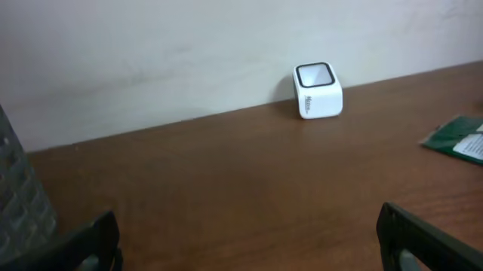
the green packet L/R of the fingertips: right
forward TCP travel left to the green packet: 0.27 metres
